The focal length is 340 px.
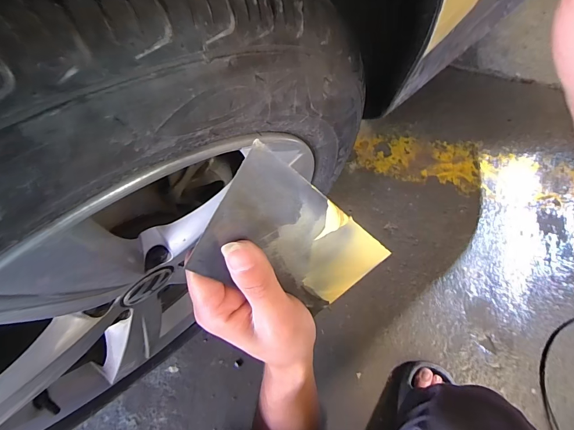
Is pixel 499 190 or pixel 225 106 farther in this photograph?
pixel 499 190

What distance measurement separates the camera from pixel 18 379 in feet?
0.992

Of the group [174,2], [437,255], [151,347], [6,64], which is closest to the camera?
[6,64]

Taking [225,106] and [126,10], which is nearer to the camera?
[126,10]

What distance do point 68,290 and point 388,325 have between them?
613 millimetres

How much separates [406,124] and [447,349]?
0.506 metres

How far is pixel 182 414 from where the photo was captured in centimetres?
66.1

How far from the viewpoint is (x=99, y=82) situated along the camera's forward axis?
0.124 m

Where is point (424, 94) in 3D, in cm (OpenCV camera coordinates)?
(32.5, -28.6, 81.1)

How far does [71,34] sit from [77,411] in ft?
1.745

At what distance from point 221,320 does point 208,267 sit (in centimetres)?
3.7

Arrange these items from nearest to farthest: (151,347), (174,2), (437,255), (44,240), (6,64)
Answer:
1. (6,64)
2. (174,2)
3. (44,240)
4. (151,347)
5. (437,255)

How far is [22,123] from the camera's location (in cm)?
11.2

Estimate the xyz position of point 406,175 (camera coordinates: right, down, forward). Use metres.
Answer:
(0.274, -0.091, 0.786)

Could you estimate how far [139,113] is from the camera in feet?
0.464

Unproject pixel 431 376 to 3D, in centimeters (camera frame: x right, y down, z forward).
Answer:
(27.2, 30.3, 64.4)

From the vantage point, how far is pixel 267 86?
0.629ft

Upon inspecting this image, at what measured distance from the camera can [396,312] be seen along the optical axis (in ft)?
2.325

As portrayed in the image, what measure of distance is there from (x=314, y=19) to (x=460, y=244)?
0.675m

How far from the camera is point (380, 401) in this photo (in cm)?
66.1

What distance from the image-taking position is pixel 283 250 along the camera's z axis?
19.6 cm

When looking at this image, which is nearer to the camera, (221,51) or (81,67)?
(81,67)

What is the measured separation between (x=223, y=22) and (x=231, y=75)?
2.3cm
